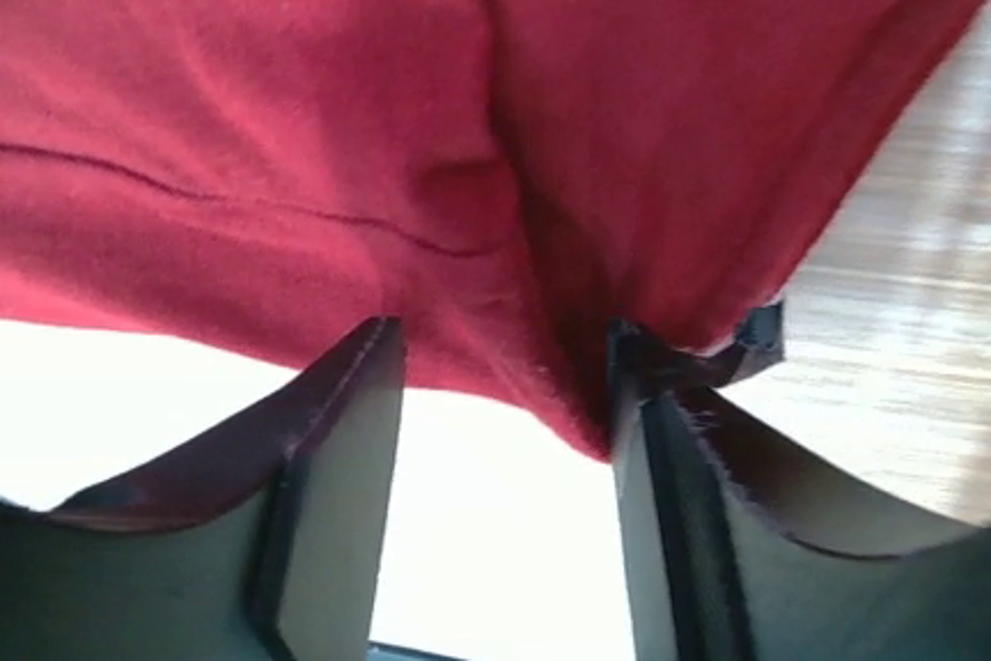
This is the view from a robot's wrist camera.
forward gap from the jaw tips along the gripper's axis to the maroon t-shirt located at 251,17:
1.7 centimeters
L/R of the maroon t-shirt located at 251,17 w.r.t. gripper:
left
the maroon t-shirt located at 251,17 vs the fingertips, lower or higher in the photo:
higher
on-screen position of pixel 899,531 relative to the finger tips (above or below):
below
